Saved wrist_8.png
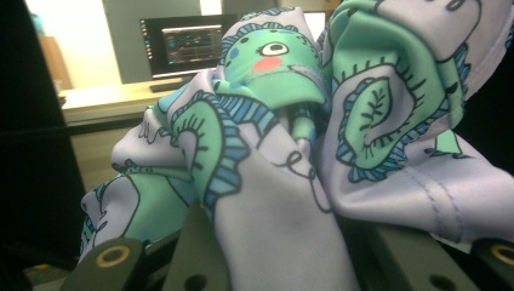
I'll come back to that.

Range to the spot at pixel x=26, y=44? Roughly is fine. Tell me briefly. I'd say 0.8 m.
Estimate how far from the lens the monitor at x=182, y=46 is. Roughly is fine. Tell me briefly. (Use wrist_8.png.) I'd estimate 1.7 m.
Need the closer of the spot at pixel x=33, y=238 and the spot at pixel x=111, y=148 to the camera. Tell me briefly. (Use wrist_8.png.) Pretty sure it's the spot at pixel x=33, y=238.
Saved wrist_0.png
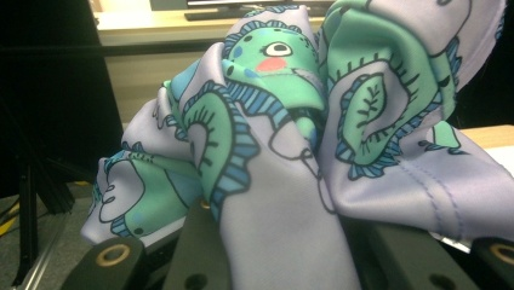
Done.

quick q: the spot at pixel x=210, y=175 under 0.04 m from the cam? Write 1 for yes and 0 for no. 0
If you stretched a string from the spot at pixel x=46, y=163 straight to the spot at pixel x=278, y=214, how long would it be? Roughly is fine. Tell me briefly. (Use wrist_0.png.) I get 1.3 m.
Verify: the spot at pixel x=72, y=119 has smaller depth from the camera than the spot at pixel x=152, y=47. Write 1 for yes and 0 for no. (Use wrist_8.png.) 1
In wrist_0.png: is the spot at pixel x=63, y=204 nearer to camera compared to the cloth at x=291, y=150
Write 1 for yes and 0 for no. 0
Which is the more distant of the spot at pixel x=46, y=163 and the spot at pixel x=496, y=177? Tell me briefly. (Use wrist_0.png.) It would be the spot at pixel x=46, y=163.
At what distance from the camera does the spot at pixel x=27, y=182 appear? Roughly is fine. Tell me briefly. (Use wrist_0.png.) It's about 1.0 m away.
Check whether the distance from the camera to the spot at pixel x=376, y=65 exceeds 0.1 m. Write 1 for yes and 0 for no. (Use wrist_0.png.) 0
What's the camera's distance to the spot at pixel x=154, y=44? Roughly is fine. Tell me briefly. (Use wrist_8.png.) It's about 1.6 m away.
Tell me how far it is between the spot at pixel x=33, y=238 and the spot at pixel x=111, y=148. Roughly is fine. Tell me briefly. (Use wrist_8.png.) Straight line: 0.5 m.
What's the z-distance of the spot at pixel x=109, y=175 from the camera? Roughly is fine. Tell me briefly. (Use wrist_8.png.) Around 1.5 m.
